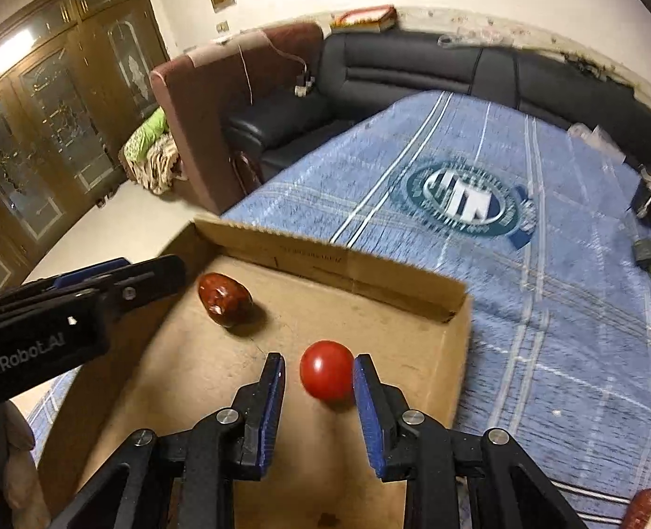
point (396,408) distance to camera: 80 millimeters
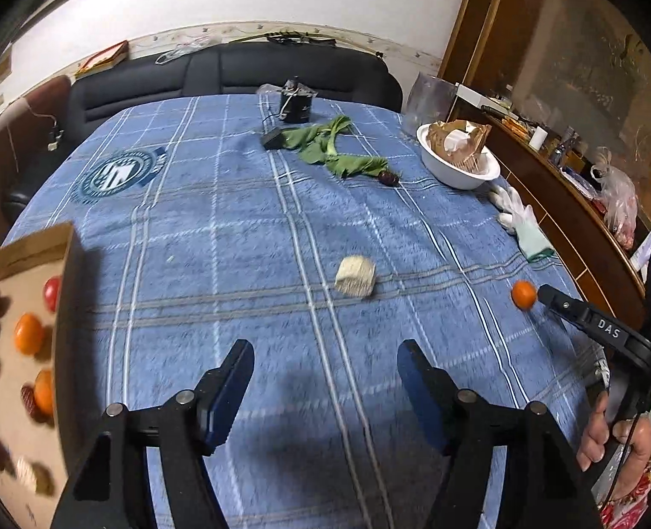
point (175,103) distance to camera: 427 millimeters
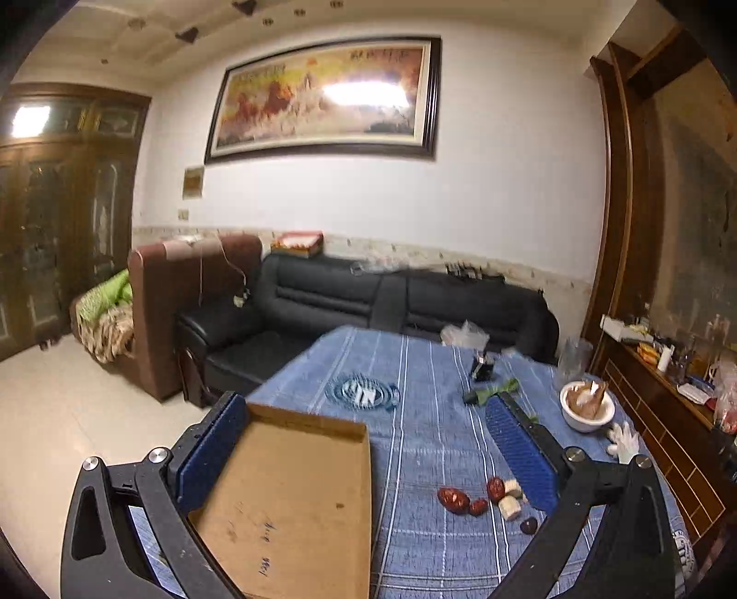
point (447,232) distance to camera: 1613 millimeters
